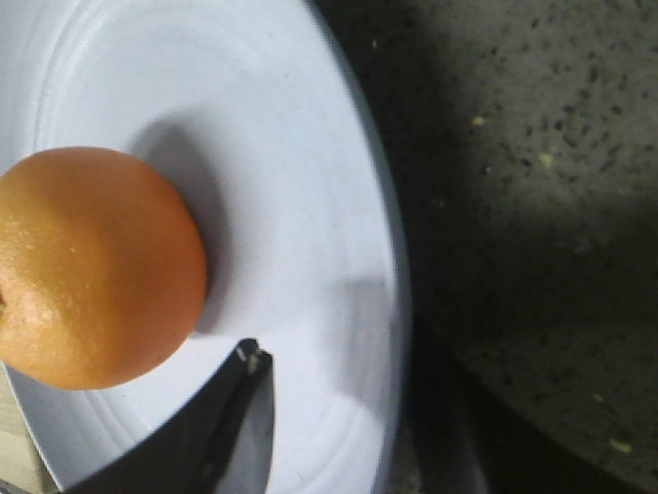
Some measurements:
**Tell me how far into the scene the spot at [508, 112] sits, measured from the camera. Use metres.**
Its depth is about 0.111 metres.

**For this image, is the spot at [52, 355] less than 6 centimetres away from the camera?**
no

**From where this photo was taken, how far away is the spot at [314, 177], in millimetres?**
Around 141 millimetres.

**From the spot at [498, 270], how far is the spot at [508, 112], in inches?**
Approximately 1.4 inches.

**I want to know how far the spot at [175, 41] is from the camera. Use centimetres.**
I'd estimate 16.8 centimetres.

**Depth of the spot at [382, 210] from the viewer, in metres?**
About 0.102 metres from the camera.

